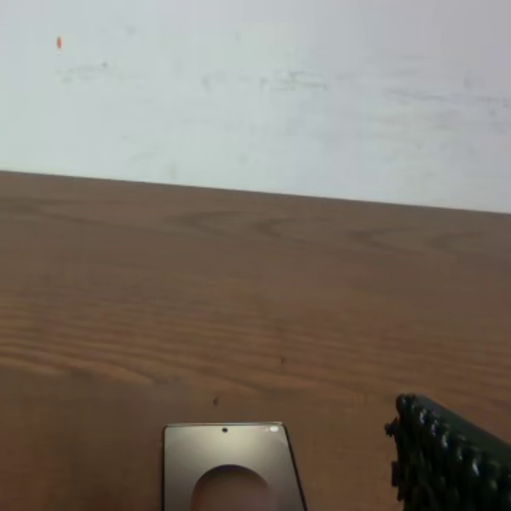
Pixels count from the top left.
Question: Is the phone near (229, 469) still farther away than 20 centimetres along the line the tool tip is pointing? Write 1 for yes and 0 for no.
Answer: 0

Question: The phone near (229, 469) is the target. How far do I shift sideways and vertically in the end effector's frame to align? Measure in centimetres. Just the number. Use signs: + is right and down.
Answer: +2.0, +15.0

